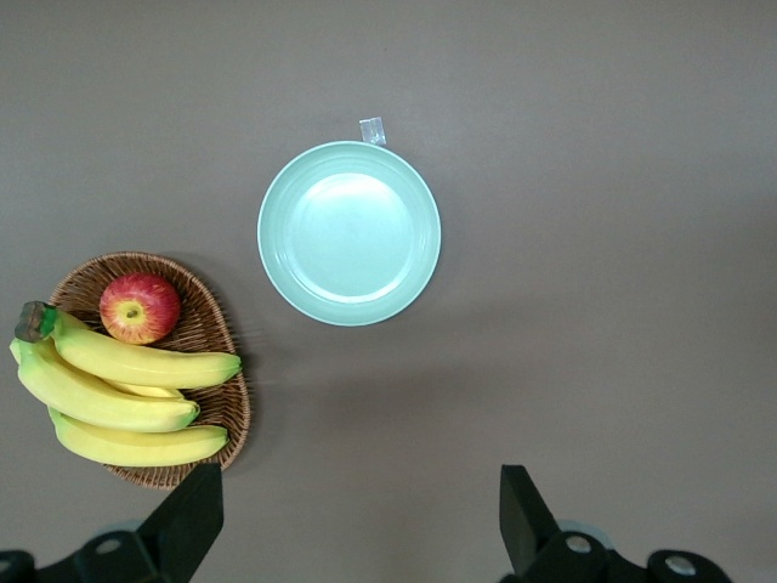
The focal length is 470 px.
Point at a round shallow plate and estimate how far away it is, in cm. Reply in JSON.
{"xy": [349, 219], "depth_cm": 52.0}
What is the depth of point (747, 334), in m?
0.545
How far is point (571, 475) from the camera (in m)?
0.575
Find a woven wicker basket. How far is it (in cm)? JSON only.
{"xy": [200, 330], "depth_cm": 53.8}
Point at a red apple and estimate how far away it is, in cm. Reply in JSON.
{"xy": [139, 303], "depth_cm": 47.6}
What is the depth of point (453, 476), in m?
0.576
